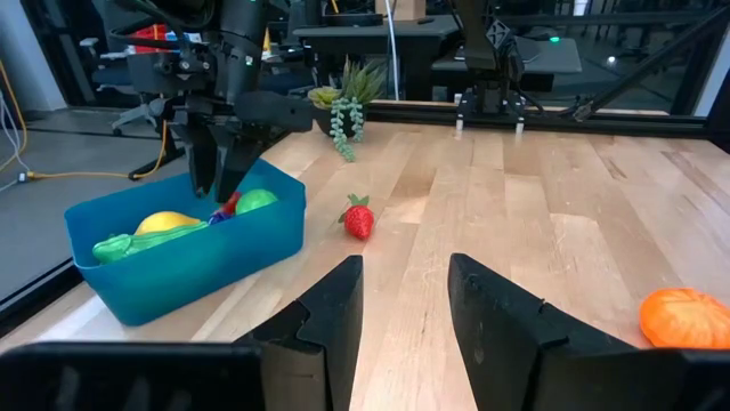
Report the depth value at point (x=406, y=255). 35.7 centimeters.
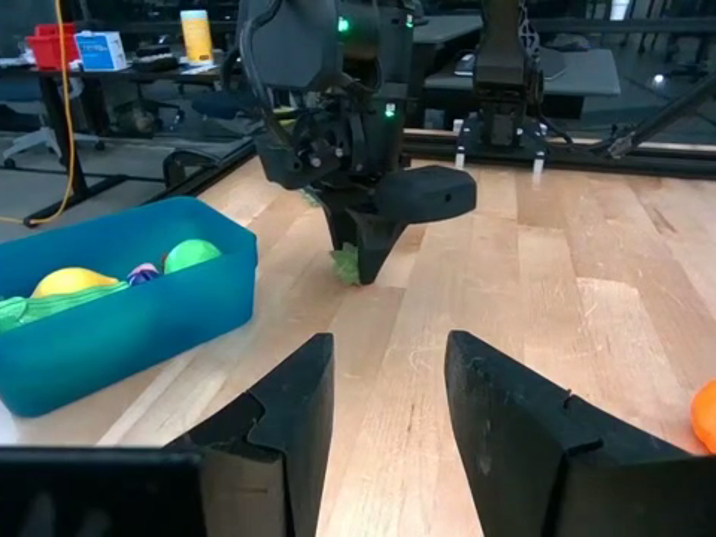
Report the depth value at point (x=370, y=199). 36.1 centimeters.
